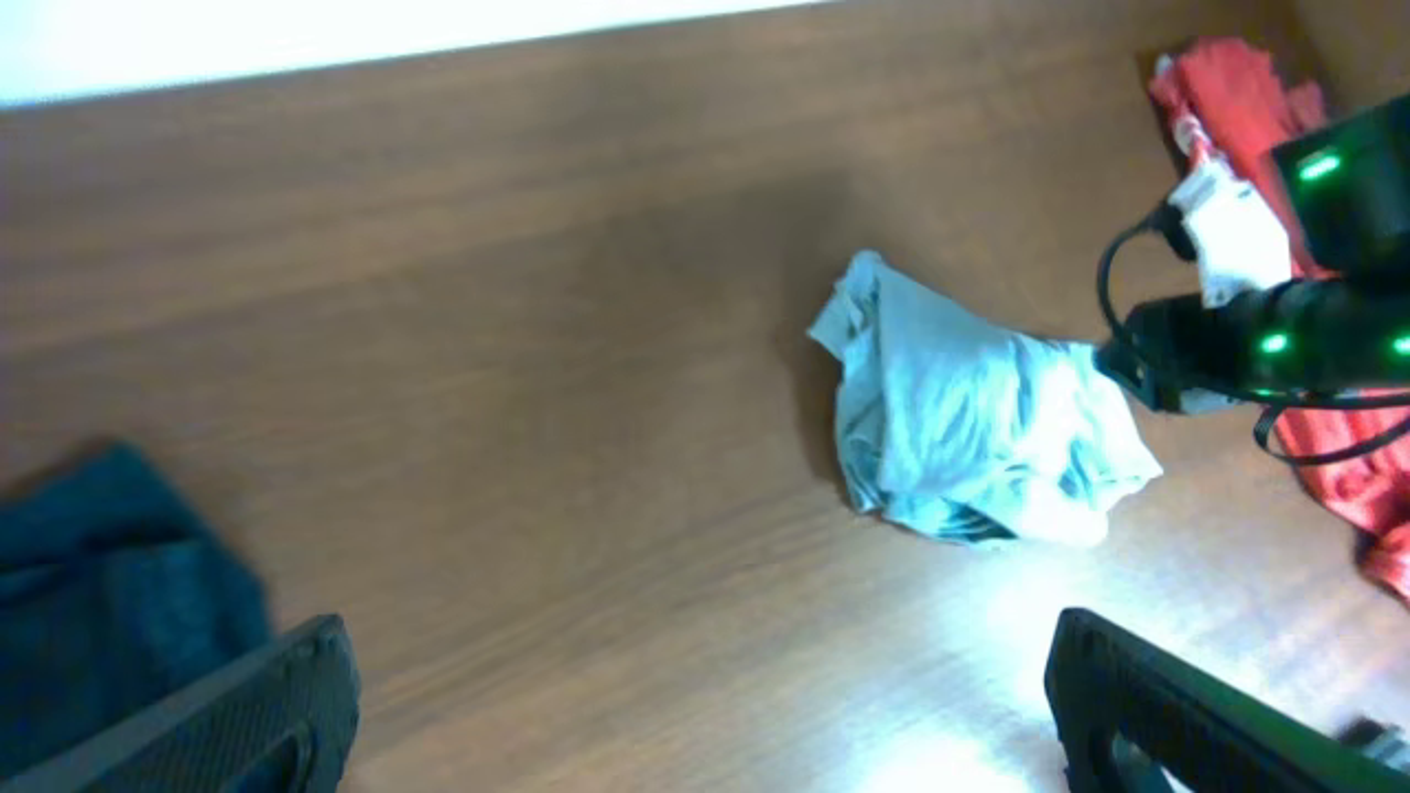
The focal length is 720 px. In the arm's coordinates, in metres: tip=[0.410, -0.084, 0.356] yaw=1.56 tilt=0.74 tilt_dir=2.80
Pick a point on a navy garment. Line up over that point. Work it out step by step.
Navy garment: at (128, 598)
Spot straight below the gripper: (532, 586)
Gap right in the image ≈ -0.197 m
Gap up in the image ≈ -0.006 m
Image right, in the arm's axes = (cos(yaw), sin(yaw)) = (cos(1.56), sin(1.56)) = (0.011, 1.000)
Image up, in the arm's axes = (-sin(yaw), cos(yaw)) = (-1.000, 0.011)
Move = gap right · image right + gap up · image up = -0.197 · (0.011, 1.000) + (-0.006) · (-1.000, 0.011) = (0.004, -0.197) m
Goal = tip + move = (0.410, -0.084) + (0.004, -0.197) = (0.414, -0.281) m
Distance to move = √(0.004² + (-0.197)²) = 0.197 m
Already lined up (within 0.02 m)? 0.197 ≥ 0.02, so no
